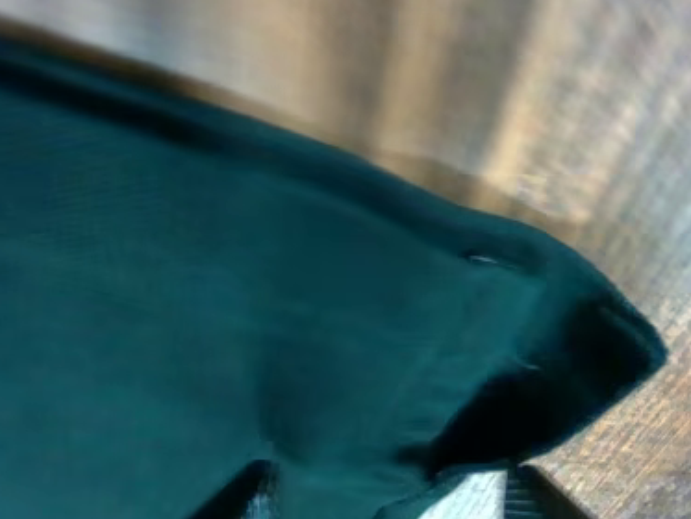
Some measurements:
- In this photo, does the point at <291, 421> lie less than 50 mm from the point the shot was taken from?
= no
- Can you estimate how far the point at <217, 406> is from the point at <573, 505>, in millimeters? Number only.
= 58
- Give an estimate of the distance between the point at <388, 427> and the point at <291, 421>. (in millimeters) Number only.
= 17
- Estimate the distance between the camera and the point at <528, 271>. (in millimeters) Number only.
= 83
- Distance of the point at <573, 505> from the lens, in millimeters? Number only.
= 73
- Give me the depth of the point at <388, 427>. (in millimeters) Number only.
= 104
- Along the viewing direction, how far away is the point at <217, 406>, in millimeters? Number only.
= 101
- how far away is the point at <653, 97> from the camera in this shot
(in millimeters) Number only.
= 69
